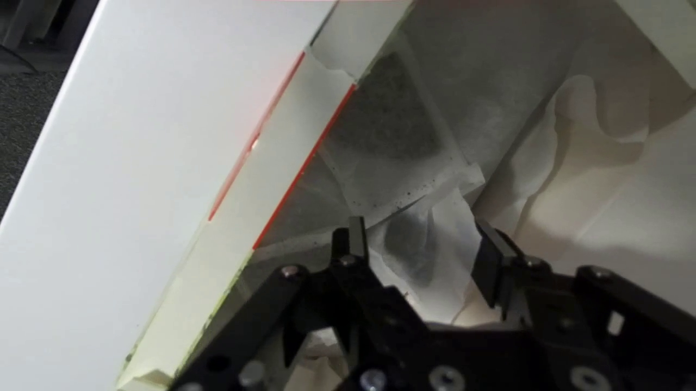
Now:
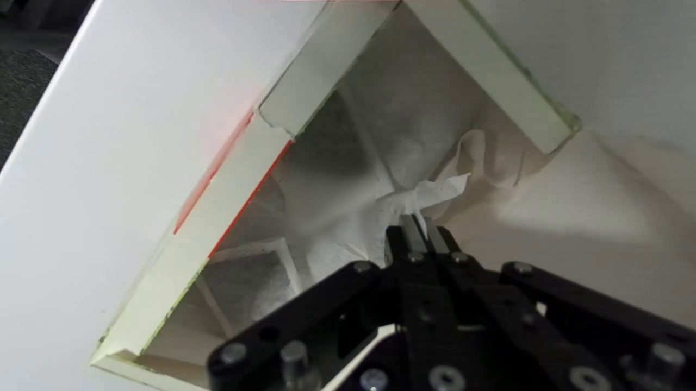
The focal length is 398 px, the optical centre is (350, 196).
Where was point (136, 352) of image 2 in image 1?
[169, 372]
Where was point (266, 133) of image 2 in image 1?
[321, 77]
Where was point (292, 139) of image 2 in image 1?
[356, 84]
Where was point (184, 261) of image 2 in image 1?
[222, 255]
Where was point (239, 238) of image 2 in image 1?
[286, 230]
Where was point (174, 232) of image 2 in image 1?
[209, 219]
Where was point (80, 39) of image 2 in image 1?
[98, 16]
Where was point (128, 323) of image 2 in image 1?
[159, 337]
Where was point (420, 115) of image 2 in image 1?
[499, 69]
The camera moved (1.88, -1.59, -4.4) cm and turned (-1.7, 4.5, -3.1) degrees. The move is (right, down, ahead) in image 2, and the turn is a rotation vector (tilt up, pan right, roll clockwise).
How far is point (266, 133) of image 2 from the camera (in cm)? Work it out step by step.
Match in image 1: (321, 77)
Lens distortion: small
Without the rotation = (321, 77) rotated by (1.7, -4.5, 3.1) degrees = (296, 61)
Parallax in y = 61 − 133 = -72 px
Pixels from centre = 61 − 196 = -135 px
Depth = (focal length × move down − pixels from centre × move ahead) ÷ parallax = (398 × (-1.59) − (-135) × (-4.4)) ÷ (-72) = (-632.82 − 594) ÷ (-72) = -1226.82 ÷ (-72) = 17.0 cm
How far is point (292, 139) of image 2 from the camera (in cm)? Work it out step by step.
Match in image 1: (356, 84)
Lens distortion: small
Without the rotation = (356, 84) rotated by (1.7, -4.5, 3.1) degrees = (331, 71)
Parallax in y = 71 − 139 = -68 px
Pixels from centre = 71 − 196 = -125 px
Depth = (focal length × move down − pixels from centre × move ahead) ÷ parallax = (398 × (-1.59) − (-125) × (-4.4)) ÷ (-68) = (-632.82 − 550) ÷ (-68) = -1182.82 ÷ (-68) = 17.4 cm
